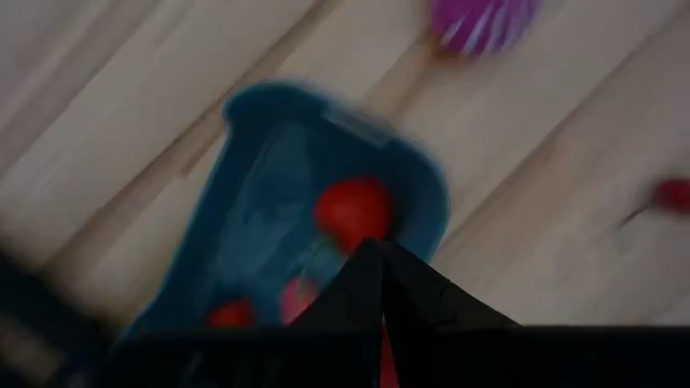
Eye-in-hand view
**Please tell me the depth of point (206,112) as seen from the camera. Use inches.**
approx. 7.7 in

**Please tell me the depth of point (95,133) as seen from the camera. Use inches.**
approx. 7.7 in

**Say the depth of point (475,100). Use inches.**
approx. 7.8 in

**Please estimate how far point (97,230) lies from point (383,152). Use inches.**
approx. 6.8 in

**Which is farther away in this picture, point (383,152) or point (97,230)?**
point (97,230)

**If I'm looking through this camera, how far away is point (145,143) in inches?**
approx. 7.8 in

